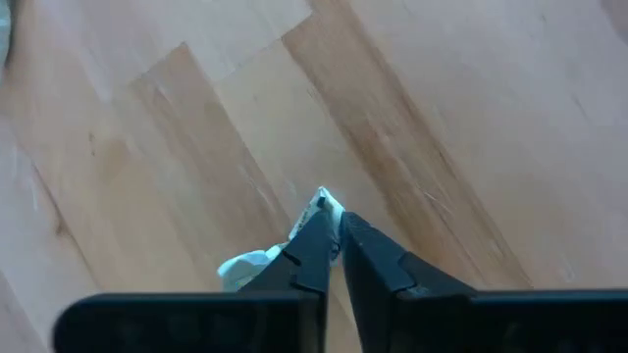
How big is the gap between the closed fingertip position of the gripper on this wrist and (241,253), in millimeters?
38

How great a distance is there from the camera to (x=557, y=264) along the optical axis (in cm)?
9.3

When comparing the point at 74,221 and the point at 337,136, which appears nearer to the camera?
the point at 337,136

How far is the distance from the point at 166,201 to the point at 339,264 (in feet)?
0.225

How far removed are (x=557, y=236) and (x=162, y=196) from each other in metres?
0.132

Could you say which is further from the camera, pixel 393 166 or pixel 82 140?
pixel 82 140

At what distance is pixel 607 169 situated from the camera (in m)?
0.088

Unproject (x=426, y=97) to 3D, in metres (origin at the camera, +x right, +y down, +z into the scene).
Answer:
(0.035, -0.023, 0.097)

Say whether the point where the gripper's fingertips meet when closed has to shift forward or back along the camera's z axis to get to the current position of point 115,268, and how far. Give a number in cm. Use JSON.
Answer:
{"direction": "forward", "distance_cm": 2.0}

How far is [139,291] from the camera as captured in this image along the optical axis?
127 mm

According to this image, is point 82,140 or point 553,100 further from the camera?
point 82,140

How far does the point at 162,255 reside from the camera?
0.405 feet

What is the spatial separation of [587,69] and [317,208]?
0.283 ft

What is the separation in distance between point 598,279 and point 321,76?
10.2cm

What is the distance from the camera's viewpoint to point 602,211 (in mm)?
89

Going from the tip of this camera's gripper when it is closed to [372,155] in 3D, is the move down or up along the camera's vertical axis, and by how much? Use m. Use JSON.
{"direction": "up", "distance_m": 0.025}

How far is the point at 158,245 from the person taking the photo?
12.3 cm

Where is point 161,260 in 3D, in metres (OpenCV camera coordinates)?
(-0.059, 0.034, 0.124)

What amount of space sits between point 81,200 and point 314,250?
0.357 ft

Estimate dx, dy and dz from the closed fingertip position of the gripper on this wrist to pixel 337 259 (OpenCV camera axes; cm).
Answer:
(-0.2, 1.1, 0.1)

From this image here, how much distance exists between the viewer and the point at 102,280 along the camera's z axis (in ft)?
0.431

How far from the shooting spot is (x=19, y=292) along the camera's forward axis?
0.143 meters

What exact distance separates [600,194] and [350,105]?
0.247ft

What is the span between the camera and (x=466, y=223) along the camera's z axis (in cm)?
9.8

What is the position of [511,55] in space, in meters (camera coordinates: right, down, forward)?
(0.057, -0.034, 0.090)
